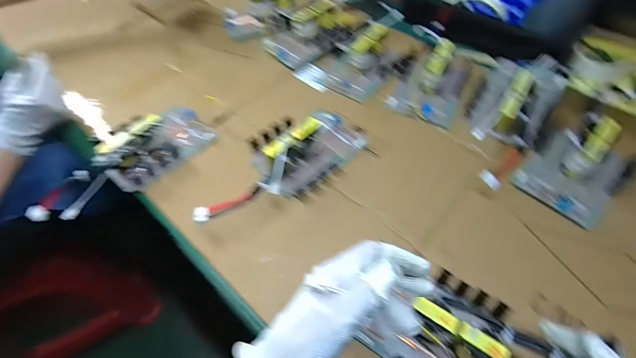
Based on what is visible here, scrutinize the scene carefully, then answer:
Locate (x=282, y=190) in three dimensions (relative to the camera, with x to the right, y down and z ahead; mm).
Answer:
(-53, 17, 497)

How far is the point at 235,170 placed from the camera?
0.53 metres

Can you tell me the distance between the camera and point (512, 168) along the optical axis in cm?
49.7

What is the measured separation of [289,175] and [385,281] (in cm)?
27.9

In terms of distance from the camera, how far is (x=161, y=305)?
42.24 inches

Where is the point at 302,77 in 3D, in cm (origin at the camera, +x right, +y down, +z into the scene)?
(-3.1, -20.0, 66.4)

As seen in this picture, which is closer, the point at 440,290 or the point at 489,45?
the point at 440,290

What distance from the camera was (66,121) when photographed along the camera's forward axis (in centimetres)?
56.8

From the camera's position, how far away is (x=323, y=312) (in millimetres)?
232

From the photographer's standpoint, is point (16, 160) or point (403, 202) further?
point (16, 160)

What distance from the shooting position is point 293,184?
499 mm

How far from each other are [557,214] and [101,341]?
1226mm

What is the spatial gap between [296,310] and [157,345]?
1034 mm

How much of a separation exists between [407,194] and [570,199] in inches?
8.78

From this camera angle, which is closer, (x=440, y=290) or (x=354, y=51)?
(x=440, y=290)

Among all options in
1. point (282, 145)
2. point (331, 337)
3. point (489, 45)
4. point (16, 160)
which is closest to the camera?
point (331, 337)

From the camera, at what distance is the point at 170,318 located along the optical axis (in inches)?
42.07

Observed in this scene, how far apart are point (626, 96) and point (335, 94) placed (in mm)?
500

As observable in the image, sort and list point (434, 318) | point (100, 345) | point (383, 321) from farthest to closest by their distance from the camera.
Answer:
point (100, 345) > point (434, 318) > point (383, 321)

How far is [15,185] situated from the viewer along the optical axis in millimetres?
554

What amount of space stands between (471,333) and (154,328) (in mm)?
1038

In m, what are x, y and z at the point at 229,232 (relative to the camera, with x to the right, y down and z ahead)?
(-0.123, 0.075, 0.465)

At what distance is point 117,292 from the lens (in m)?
1.04
